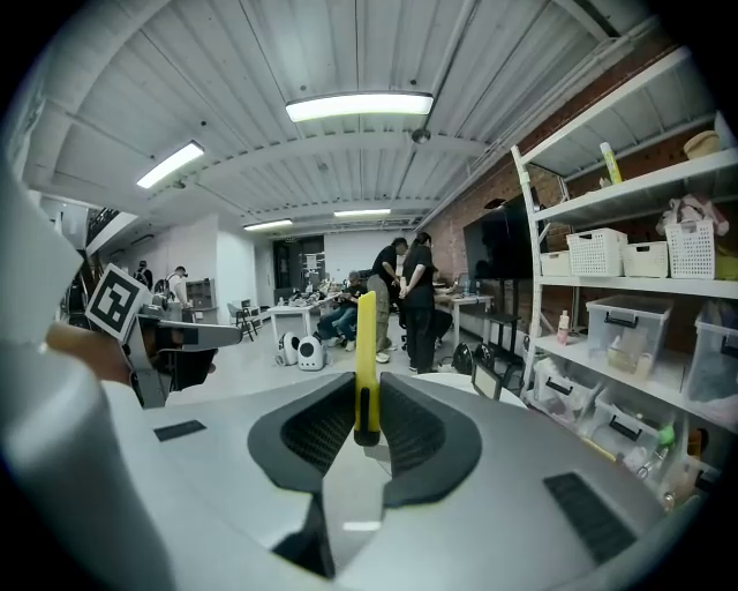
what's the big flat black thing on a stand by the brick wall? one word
TV
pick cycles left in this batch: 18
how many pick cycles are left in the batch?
18 pick cycles
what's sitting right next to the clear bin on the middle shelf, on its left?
a small pink bottle
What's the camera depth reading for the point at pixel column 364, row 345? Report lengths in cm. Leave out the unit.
11
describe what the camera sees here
A gripper holds a yellow and black item upright in a workshop-like room with people around tables, a brick wall and a white storage rack on the right.
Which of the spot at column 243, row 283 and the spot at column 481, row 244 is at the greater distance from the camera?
spot at column 243, row 283
